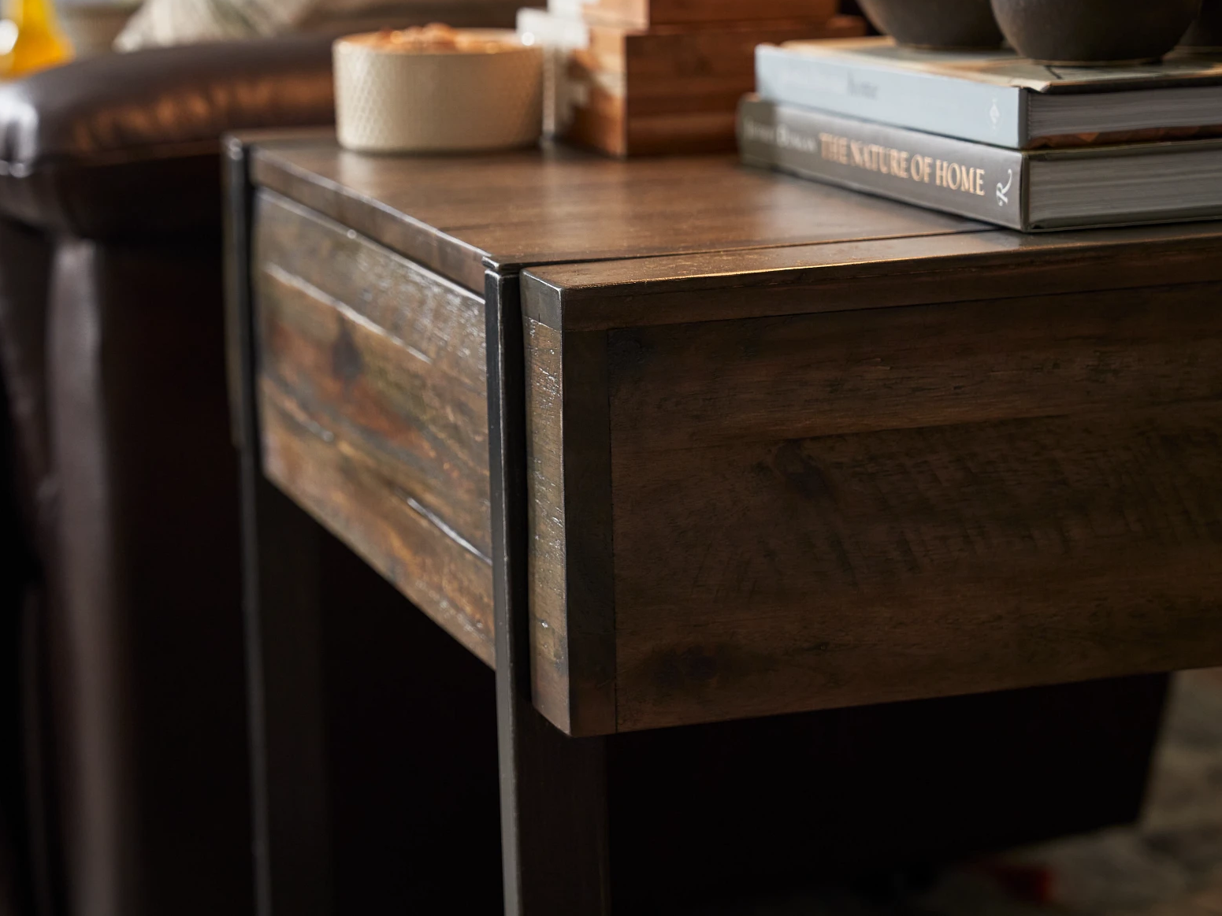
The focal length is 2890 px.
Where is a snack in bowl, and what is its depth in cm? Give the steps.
Pixel: (438, 90)
Endpoints: (336, 91), (543, 90)
Span in pixels = √((543 − 336)² + (91 − 90)²) = 207 px
Actual span ≈ 10.6 cm
Distance from the camera = focal length × actual span ÷ span in pixels = 2890 × 10.6 ÷ 207 = 148.0 cm
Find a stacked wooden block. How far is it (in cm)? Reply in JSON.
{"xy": [677, 22], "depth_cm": 147.4}
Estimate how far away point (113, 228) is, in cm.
157.7
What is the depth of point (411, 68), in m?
1.467
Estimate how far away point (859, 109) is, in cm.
129.0
